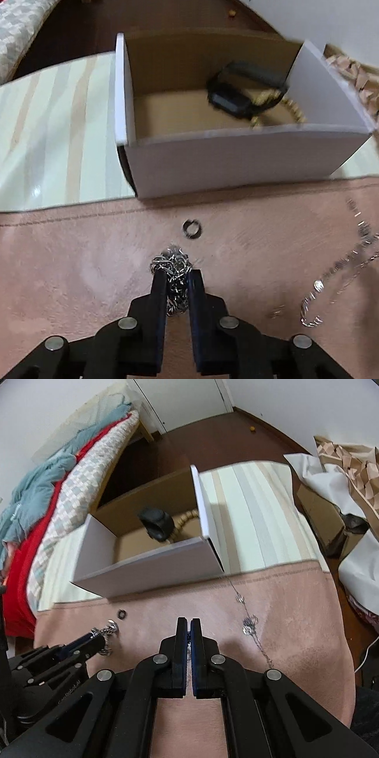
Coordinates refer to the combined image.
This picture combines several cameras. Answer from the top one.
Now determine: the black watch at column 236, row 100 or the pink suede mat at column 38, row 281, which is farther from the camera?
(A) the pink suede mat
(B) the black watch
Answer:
(B)
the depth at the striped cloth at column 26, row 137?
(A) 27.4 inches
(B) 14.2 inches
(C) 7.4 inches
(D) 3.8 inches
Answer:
(C)
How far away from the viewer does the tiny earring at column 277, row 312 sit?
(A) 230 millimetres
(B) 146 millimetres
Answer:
(B)
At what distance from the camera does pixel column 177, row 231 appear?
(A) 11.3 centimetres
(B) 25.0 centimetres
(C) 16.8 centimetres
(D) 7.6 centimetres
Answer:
(C)
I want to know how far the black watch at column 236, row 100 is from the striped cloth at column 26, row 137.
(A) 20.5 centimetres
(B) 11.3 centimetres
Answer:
(A)
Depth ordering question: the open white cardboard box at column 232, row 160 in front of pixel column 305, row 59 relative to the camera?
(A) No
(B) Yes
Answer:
(B)
